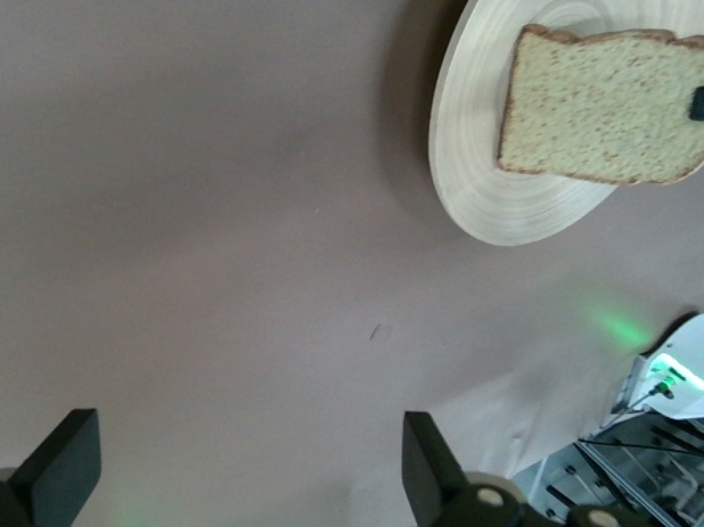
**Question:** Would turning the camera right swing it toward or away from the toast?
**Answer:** toward

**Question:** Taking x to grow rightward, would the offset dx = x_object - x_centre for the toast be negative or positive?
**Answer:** positive

